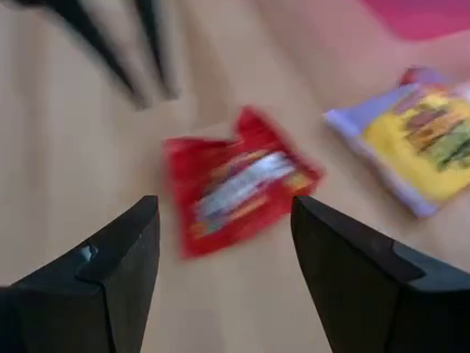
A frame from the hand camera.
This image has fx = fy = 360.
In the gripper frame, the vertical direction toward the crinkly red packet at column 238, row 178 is down.
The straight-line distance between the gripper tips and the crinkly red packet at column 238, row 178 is 0.089 m.
